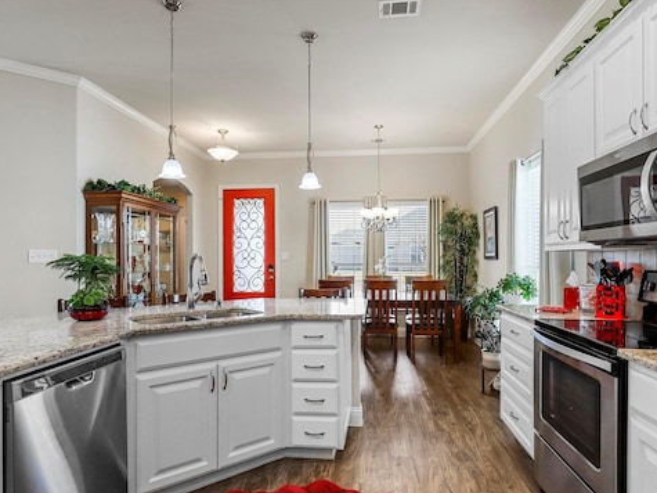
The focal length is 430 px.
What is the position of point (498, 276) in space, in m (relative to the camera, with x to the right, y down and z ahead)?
(1.99, 0.35, 5.07)

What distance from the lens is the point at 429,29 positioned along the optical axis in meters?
3.16

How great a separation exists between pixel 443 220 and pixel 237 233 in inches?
129

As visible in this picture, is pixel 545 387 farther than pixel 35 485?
Yes

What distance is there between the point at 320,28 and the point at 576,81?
1.73 m

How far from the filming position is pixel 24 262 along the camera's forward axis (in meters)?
3.77

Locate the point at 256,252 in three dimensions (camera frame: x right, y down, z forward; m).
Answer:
(-1.17, 0.11, 7.07)

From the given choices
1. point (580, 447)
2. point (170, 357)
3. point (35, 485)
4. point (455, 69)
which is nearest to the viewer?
point (35, 485)

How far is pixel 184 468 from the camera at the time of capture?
212 centimetres

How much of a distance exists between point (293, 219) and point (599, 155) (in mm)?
5134

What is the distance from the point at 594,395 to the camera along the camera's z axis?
5.44ft

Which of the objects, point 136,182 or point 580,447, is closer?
point 580,447

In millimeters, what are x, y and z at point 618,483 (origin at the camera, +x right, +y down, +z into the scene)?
(1018, 832, 1507)

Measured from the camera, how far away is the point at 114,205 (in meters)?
4.12

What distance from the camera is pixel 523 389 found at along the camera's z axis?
8.20 feet

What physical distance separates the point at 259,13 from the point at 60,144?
7.55ft

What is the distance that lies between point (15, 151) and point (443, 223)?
5.20 metres

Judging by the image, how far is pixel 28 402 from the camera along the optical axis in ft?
4.76

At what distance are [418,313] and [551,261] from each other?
7.88ft

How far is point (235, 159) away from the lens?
710 centimetres

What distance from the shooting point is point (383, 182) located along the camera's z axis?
685 centimetres

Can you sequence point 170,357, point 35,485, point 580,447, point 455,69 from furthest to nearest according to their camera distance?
point 455,69, point 170,357, point 580,447, point 35,485

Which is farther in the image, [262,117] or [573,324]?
[262,117]
